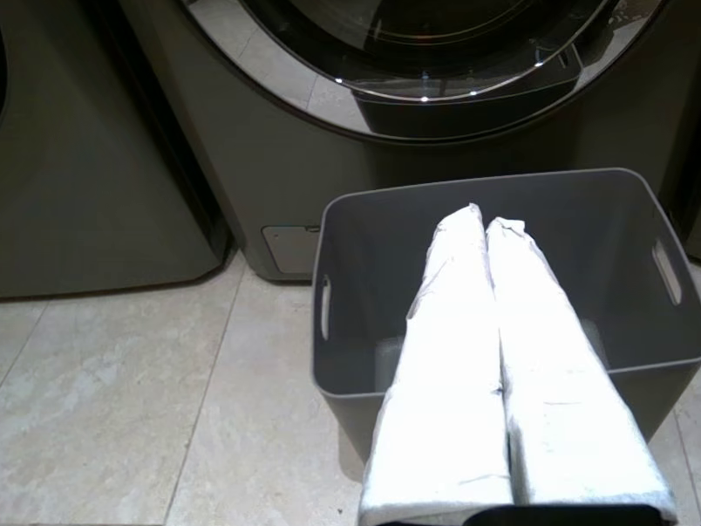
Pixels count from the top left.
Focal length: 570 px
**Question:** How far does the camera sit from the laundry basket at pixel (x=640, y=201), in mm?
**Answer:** 622mm

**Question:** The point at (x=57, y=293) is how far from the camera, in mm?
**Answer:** 1056mm

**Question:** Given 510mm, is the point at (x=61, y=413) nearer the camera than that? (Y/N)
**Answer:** N

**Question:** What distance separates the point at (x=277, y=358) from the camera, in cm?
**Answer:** 91cm

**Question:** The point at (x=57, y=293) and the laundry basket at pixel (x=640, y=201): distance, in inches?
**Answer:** 37in

